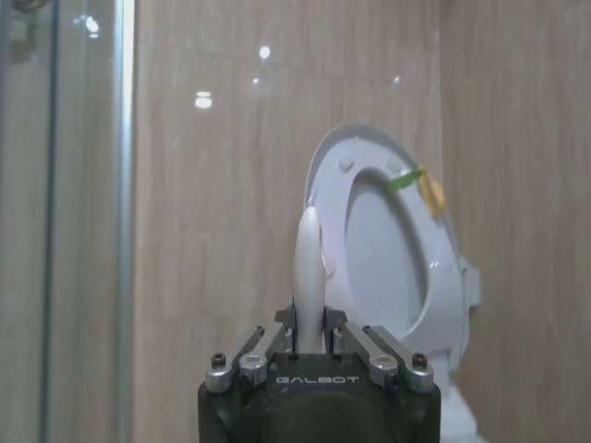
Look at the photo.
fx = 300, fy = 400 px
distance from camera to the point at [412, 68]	43.2 inches
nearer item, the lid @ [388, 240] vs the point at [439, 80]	The lid @ [388, 240]
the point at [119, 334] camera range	30.0 inches
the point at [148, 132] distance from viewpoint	33.9 inches
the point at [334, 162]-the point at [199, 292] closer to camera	The point at [334, 162]
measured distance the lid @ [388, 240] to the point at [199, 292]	21.0 inches
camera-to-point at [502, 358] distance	35.4 inches
